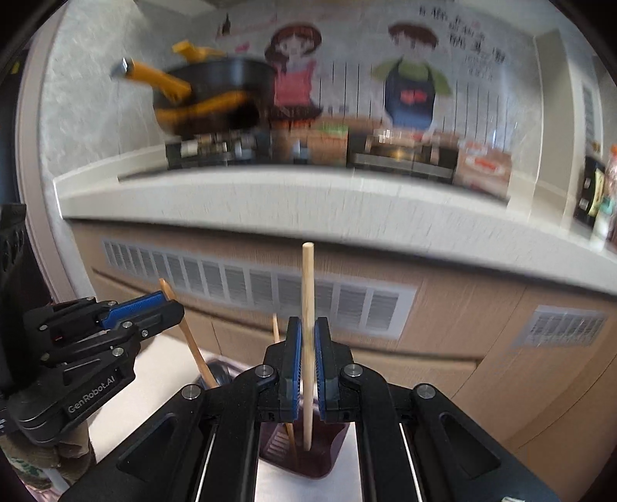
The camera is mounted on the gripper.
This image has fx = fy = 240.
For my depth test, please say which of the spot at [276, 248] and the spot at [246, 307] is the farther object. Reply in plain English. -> The spot at [246, 307], by depth.
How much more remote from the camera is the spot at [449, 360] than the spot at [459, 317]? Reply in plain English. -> The spot at [449, 360] is farther by 4.8 cm.
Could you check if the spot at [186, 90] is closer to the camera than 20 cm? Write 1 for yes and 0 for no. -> 0
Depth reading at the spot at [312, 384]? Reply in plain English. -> 11.2 cm from the camera.
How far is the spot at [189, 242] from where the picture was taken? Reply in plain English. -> It's about 29.5 cm away.
